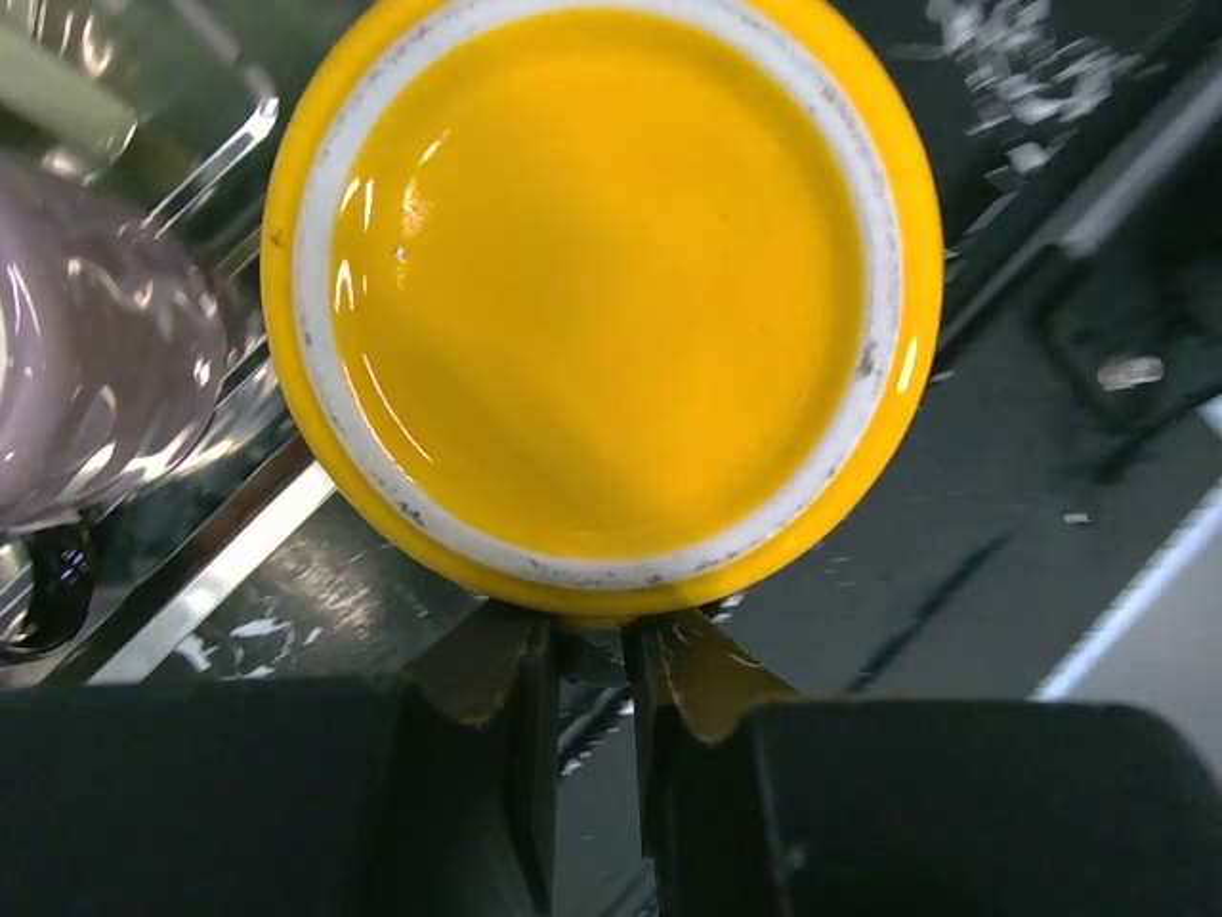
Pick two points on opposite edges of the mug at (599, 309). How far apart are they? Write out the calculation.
Actual span ≈ 7.8 cm
Edge pixels: (268, 309), (940, 309)
Span in pixels = 940 - 268 = 672 px
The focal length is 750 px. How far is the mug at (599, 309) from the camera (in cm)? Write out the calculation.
Distance from the camera = focal length · actual span / span in pixels = 750 · 7.8 / 672 = 8.7 cm
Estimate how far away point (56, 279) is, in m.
0.134
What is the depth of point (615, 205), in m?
0.086
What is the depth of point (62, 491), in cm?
15.2
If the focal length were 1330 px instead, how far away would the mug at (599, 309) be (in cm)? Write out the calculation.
Distance from the camera = focal length · actual span / span in pixels = 1330 · 7.8 / 672 = 15.4 cm
